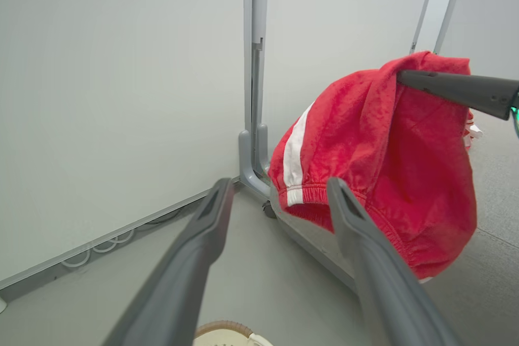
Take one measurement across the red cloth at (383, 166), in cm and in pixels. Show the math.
Physical size ≈ 16.7 cm
Edge pixels: (268, 172), (469, 163)
Size in the image = sqrt((469 - 268)^2 + (172 - 163)^2) = 201 px
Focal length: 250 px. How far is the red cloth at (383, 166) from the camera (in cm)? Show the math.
Depth = focal length * physical size / size in the image = 250 * 16.7 / 201 = 20.8 cm
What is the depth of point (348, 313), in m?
0.551
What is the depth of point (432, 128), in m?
0.191
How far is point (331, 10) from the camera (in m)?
0.821
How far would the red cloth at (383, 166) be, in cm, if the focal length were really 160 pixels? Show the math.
Depth = focal length * physical size / size in the image = 160 * 16.7 / 201 = 13.3 cm
